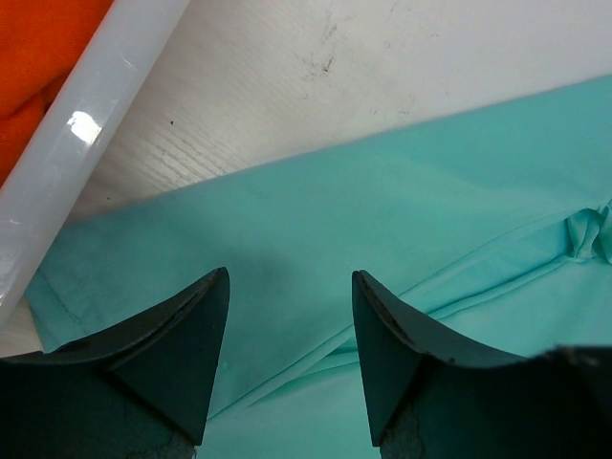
1. Does the part of the orange cloth @ x=45, y=33 lie within pixel columns width / 2 to width?
no
2. In a list sorted by increasing x-coordinate, would an object exactly at the image centre come after or before the teal cloth @ x=476, y=212?
before
